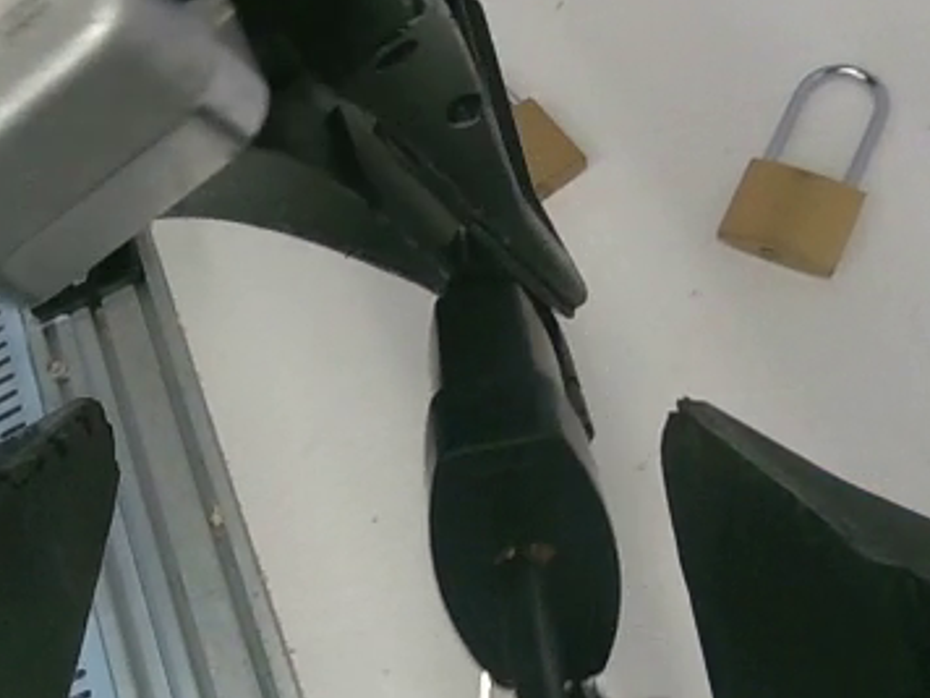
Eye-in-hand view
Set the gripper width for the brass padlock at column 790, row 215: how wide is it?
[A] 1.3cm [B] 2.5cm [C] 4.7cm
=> C
